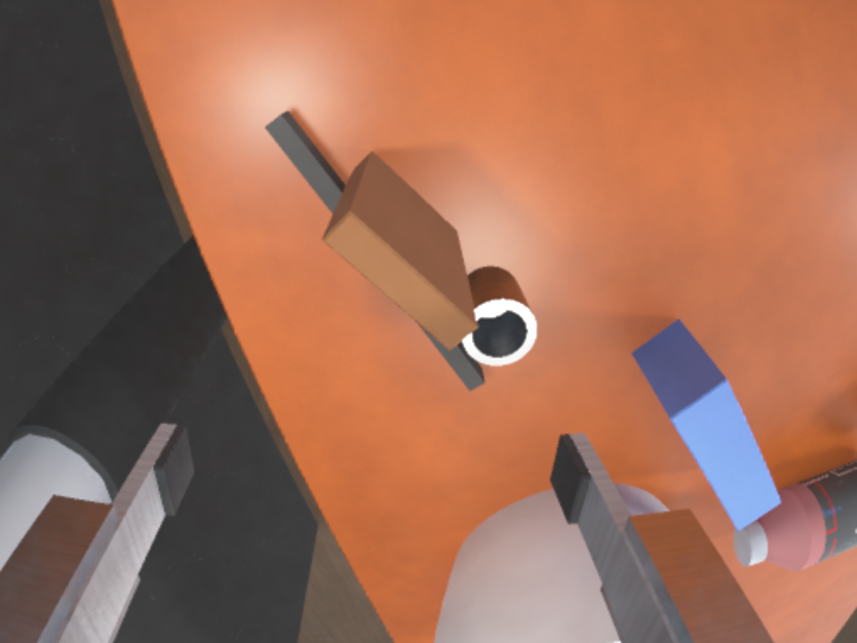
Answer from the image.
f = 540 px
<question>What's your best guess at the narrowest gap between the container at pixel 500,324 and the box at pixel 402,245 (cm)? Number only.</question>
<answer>2</answer>
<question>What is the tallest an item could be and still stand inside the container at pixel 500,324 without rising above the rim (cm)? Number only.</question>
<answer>3</answer>
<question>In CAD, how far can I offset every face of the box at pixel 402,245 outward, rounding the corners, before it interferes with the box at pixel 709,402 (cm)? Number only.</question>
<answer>11</answer>
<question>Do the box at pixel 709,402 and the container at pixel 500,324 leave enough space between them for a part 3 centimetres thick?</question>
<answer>Yes</answer>
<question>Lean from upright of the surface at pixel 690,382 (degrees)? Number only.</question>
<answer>0</answer>
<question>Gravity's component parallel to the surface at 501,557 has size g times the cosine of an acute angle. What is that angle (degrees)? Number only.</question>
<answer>12</answer>
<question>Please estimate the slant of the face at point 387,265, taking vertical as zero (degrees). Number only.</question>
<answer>90</answer>
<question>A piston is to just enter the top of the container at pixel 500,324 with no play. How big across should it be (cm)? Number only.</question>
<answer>2</answer>
